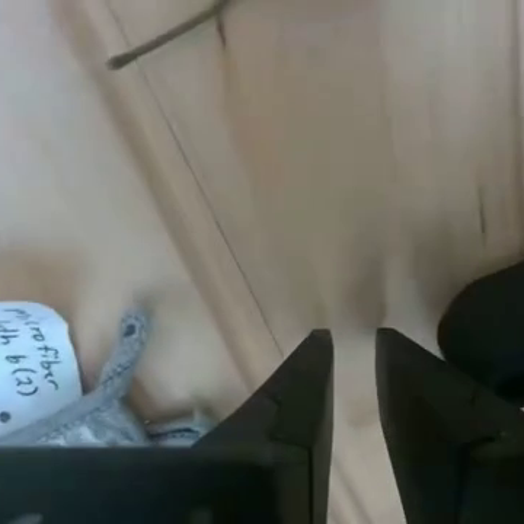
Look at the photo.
> How far off is the white label located at (x=3, y=370) from the fingertips in each gripper direction?
7.9 centimetres left, 0.4 centimetres down, 0.6 centimetres back
